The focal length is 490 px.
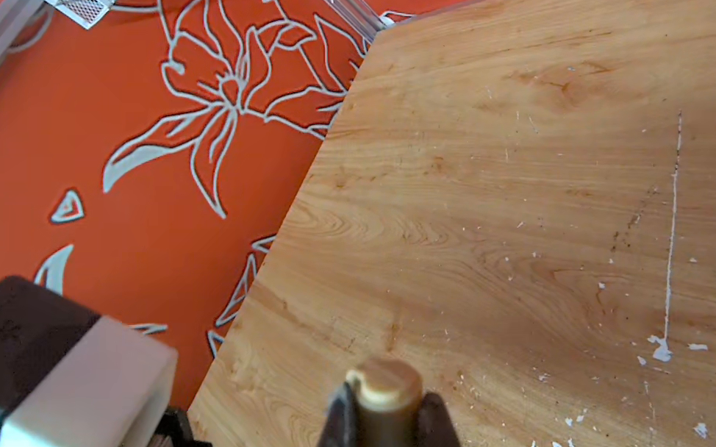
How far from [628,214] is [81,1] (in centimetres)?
58.1

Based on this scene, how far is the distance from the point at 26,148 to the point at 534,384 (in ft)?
2.044

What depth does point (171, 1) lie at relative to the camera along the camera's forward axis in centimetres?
69.4

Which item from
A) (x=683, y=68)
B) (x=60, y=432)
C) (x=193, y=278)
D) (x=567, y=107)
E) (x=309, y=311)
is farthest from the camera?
(x=193, y=278)

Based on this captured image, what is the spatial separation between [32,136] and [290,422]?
0.449 metres

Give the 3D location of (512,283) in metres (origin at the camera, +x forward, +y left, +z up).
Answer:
(0.426, -0.132, -0.044)

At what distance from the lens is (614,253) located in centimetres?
36.7

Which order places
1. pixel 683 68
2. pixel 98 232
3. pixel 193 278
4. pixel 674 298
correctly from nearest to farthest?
pixel 674 298 → pixel 683 68 → pixel 98 232 → pixel 193 278

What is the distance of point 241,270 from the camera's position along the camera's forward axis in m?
0.805

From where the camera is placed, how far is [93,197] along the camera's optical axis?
26.64 inches

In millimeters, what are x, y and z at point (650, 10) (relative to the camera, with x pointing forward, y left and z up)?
(425, -277, 188)

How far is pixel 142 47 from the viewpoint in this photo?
0.682m

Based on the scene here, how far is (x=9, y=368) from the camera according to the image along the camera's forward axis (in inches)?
4.46

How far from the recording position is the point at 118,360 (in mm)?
123

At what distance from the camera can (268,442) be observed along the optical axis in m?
0.579

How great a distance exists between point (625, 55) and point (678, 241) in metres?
0.183

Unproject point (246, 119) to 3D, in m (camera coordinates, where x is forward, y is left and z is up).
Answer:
(0.777, 0.173, 0.159)

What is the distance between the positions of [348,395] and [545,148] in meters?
0.415

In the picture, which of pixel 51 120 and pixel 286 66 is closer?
pixel 51 120

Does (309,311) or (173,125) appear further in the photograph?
(173,125)

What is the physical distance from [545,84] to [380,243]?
247 millimetres

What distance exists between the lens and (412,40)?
0.736 metres

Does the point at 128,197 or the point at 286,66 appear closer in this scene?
the point at 128,197
